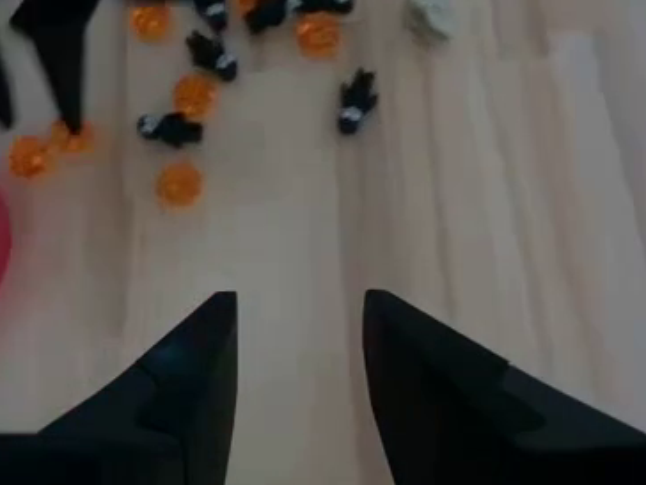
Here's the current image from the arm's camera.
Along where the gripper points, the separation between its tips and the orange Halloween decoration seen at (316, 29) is 240 mm.
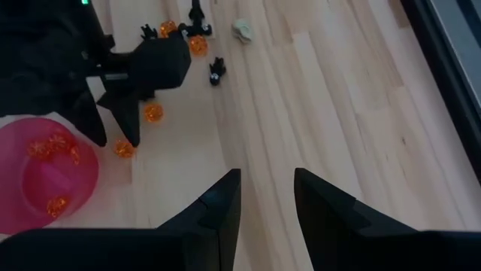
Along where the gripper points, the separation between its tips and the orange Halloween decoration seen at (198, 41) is 246 mm.
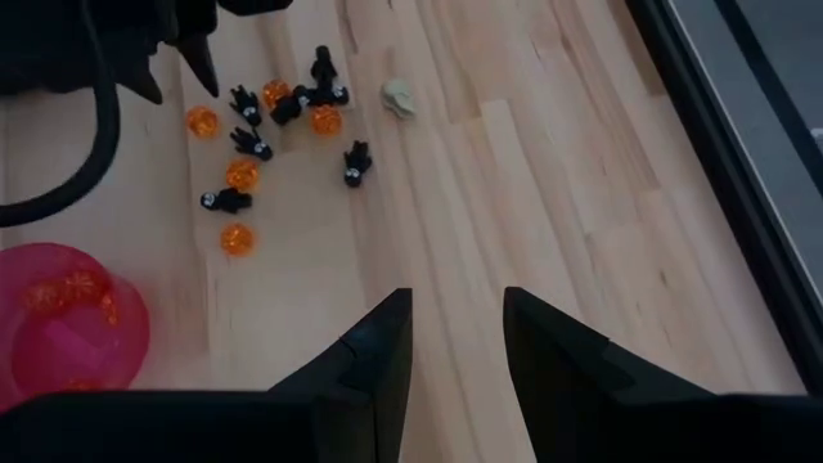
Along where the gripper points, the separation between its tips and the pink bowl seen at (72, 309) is 156 mm.
